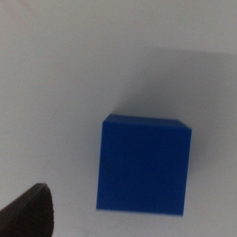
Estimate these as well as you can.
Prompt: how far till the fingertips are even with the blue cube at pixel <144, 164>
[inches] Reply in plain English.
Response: That'd be 1.9 inches.

